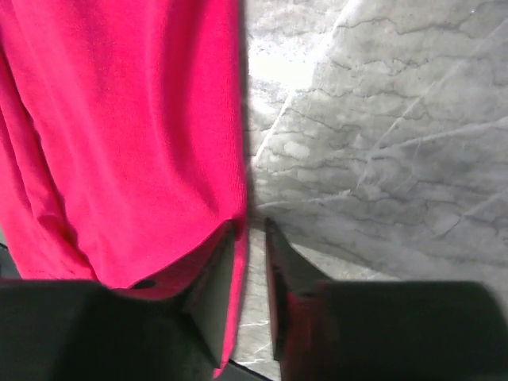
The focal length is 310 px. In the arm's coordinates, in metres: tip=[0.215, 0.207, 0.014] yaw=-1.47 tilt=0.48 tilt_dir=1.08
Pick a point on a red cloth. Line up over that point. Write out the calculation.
Red cloth: pixel (122, 174)
Spot straight below the gripper: (253, 221)
Offset right in the image ≈ -0.065 m
Offset up in the image ≈ 0.019 m
Image right, in the arm's axes = (cos(yaw), sin(yaw)) = (cos(-1.47), sin(-1.47)) = (0.101, -0.995)
Image up, in the arm's axes = (-sin(yaw), cos(yaw)) = (0.995, 0.101)
Move = offset right × image right + offset up × image up = -0.065 × (0.101, -0.995) + 0.019 × (0.995, 0.101) = (0.012, 0.067) m
Target = tip + move = (0.215, 0.207) + (0.012, 0.067) = (0.227, 0.274) m
Length of the move = √(0.012² + 0.067²) = 0.068 m
Lined up already (within 0.02 m)? 0.068 ≥ 0.02, so no
